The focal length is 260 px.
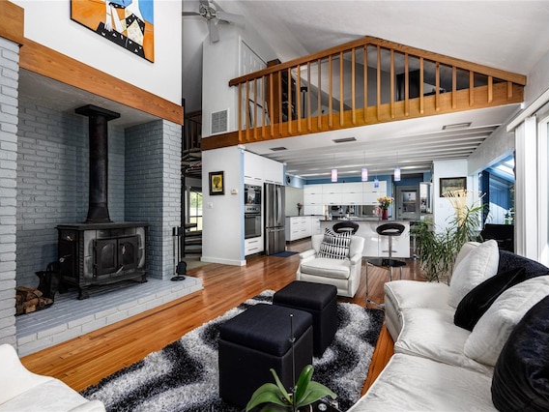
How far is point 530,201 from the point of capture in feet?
8.92

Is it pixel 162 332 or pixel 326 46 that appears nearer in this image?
pixel 162 332

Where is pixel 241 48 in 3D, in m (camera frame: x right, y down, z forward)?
(-0.67, -3.22, 5.27)

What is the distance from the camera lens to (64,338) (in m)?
2.32

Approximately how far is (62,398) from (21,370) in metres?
0.32

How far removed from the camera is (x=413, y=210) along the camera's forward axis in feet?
31.9

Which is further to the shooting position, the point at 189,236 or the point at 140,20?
the point at 189,236

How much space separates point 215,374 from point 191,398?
234mm

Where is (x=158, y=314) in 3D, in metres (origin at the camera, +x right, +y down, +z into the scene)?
(-1.26, 1.19, 2.84)

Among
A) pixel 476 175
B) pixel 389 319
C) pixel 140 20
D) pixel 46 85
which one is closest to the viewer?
pixel 389 319

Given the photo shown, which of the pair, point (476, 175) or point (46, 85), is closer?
point (46, 85)

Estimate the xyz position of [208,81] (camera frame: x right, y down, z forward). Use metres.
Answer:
(-1.40, -2.66, 5.52)

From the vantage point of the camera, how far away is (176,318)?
272 centimetres

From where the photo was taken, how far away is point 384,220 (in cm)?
503

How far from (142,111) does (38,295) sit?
2.34 metres

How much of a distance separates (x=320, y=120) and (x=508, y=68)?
2437mm

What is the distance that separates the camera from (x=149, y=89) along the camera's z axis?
11.5 ft

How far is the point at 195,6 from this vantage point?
511 cm

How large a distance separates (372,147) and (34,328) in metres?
5.88

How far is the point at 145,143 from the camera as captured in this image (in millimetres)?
3859

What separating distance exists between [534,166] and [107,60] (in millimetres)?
4994

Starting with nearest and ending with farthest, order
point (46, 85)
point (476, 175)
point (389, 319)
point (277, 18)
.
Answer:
point (389, 319), point (46, 85), point (277, 18), point (476, 175)

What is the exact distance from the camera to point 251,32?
5.63 m
